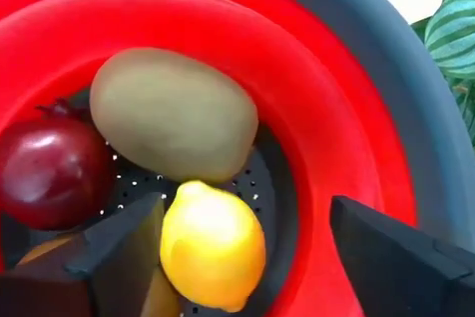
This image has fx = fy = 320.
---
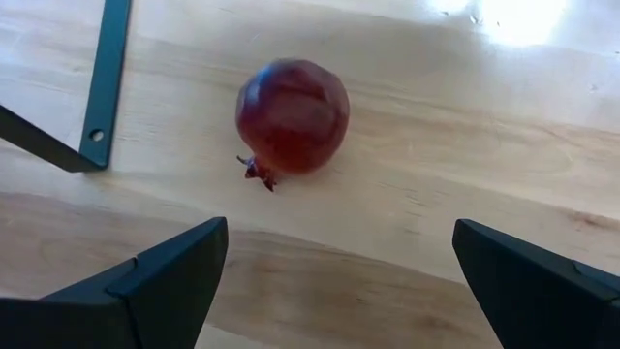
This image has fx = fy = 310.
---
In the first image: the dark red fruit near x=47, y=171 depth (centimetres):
11.7
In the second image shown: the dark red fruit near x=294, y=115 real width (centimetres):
4.5
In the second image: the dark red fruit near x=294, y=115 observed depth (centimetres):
11.9
